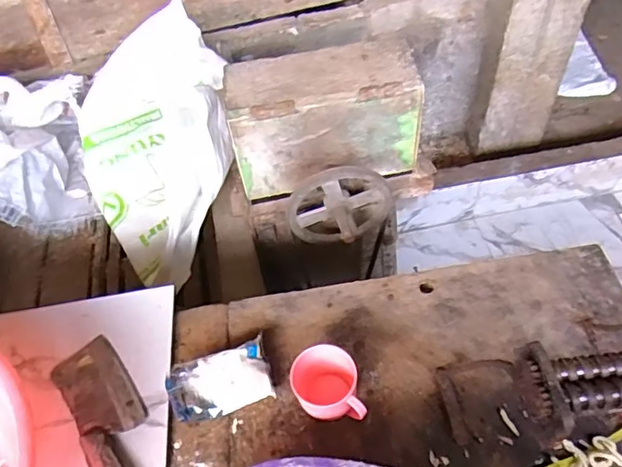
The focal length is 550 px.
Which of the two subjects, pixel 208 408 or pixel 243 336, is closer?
pixel 208 408

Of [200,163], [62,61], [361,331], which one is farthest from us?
[62,61]

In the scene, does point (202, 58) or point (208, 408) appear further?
point (202, 58)

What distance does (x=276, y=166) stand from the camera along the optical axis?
1.068 meters

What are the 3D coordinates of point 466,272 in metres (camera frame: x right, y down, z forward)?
(0.220, 0.056, 0.774)

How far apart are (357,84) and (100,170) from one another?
0.682m

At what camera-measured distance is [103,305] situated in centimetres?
77.6

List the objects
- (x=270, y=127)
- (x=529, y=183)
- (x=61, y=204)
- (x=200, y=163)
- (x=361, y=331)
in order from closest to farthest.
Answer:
(x=361, y=331), (x=270, y=127), (x=200, y=163), (x=61, y=204), (x=529, y=183)

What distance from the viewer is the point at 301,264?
46.89 inches

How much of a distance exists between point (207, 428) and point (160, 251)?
0.577 meters

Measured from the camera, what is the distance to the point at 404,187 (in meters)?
1.131

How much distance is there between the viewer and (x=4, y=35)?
1564 millimetres

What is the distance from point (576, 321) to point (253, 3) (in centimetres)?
135.1

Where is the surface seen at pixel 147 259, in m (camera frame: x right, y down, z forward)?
(-0.353, 0.056, 1.176)

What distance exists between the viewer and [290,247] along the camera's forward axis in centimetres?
115.7

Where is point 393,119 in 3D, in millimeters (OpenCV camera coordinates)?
(155, -213, 1025)

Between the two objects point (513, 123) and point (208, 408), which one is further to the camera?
point (513, 123)

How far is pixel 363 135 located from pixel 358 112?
6.5cm

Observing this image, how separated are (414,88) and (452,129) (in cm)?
123.1

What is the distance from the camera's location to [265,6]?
5.499 ft

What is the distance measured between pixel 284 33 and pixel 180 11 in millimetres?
326

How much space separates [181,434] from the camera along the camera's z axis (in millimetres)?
667

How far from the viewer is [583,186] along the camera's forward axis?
1886 millimetres
